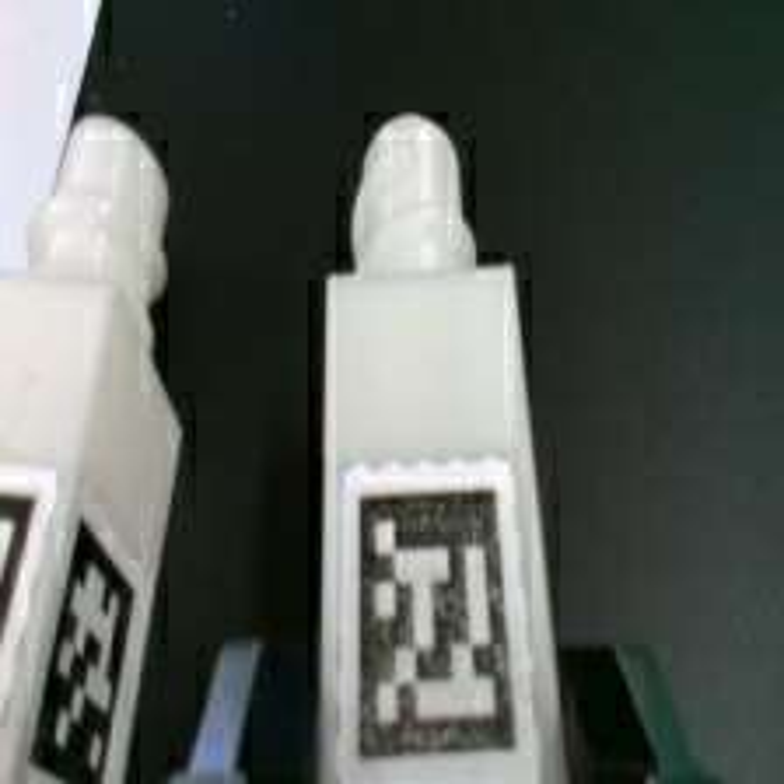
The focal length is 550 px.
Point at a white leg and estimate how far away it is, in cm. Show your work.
Location: (432, 421)
Opposite edges: (323, 449), (530, 449)
Apparent size = 530 - 323 = 207 px
Real size ~ 3.0 cm
Distance from the camera = focal length * real size / apparent size = 550 * 3.0 / 207 = 8.0 cm
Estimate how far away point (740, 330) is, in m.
0.123
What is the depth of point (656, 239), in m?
0.131
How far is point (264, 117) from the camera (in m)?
0.142
